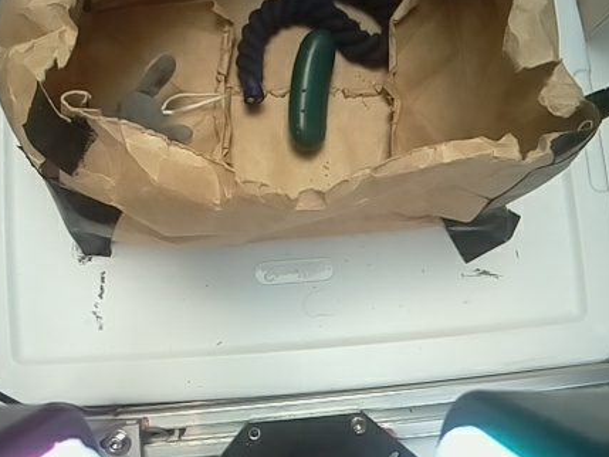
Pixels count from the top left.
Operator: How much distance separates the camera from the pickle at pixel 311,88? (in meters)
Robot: 0.277
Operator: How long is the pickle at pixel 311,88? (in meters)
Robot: 0.075
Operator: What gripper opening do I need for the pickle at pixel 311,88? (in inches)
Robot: 0.9
